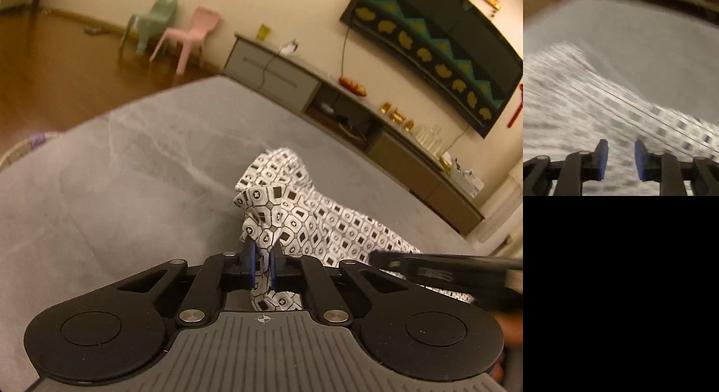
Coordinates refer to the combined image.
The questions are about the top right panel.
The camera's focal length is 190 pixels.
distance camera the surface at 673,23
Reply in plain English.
The distance from the camera to the surface at 673,23 is 17.9 in.
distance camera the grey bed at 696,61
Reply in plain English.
The distance from the camera to the grey bed at 696,61 is 14.3 in.
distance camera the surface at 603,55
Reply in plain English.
The distance from the camera to the surface at 603,55 is 15.0 in.
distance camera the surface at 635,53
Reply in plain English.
The distance from the camera to the surface at 635,53 is 15.1 in.
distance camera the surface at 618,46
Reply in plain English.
The distance from the camera to the surface at 618,46 is 15.8 in.
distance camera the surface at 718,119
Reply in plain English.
The distance from the camera to the surface at 718,119 is 11.0 in.
